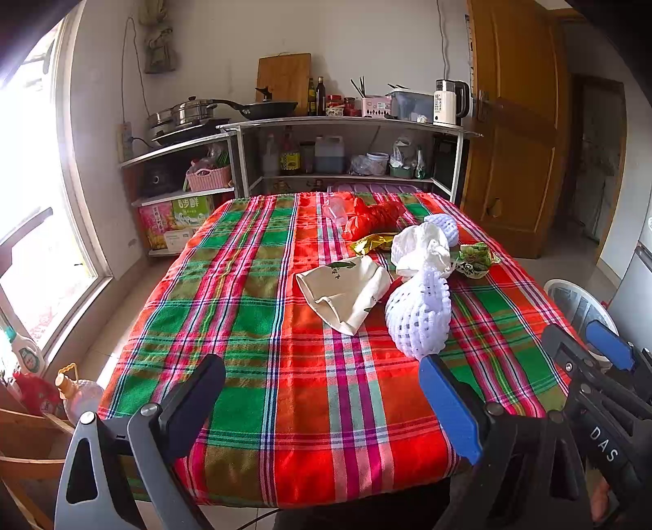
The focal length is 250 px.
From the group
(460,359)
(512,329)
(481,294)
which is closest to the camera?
(460,359)

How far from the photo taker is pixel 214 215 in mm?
523

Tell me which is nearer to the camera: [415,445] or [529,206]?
[415,445]

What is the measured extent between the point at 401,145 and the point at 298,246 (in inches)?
41.55

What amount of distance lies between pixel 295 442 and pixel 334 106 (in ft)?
4.584

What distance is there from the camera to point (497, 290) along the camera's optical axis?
0.293 meters

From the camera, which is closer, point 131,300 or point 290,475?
point 290,475

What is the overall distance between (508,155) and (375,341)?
56.13 inches

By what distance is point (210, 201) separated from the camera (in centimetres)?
112.9

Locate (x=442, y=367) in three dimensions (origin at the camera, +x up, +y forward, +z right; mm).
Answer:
(-36, 96, 52)

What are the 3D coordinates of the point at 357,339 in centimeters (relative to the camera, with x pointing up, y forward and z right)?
(-5.3, 23.7, 3.3)

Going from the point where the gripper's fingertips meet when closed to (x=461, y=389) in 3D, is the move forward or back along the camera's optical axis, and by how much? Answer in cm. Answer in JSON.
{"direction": "back", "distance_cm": 5.1}

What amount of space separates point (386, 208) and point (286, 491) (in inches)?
16.04

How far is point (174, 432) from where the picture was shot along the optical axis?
60 mm

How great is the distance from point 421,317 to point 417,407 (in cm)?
7.4

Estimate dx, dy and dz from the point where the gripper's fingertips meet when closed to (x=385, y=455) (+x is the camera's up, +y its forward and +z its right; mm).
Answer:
(-88, 16, 45)

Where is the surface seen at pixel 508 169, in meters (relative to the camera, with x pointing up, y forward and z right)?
(0.645, 1.005, 1.034)

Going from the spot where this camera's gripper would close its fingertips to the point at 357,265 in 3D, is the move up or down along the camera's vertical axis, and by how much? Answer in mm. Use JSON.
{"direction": "up", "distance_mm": 57}

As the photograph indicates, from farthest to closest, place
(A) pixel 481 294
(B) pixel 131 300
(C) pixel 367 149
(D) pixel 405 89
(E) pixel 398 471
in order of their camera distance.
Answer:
(C) pixel 367 149 > (B) pixel 131 300 > (D) pixel 405 89 > (A) pixel 481 294 > (E) pixel 398 471

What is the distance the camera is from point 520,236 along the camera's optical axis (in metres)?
1.238

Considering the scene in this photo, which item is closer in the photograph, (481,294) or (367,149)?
(481,294)

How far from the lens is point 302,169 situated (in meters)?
1.314

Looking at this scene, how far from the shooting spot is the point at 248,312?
0.896ft

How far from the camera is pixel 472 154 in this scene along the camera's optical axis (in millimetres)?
999

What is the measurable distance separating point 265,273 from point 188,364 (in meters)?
0.160

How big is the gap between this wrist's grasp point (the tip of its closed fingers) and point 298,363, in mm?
97

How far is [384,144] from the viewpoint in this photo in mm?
1309
